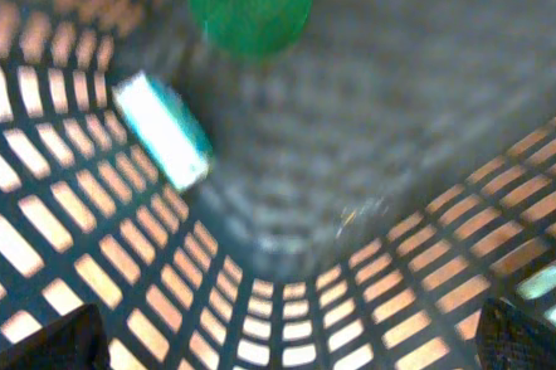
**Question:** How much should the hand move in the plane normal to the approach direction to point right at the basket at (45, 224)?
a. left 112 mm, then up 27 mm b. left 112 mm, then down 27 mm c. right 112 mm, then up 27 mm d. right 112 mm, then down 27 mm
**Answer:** b

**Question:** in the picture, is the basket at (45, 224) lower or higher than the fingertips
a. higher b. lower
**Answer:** a

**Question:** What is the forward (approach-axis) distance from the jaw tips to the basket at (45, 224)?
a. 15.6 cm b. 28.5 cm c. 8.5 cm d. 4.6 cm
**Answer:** c

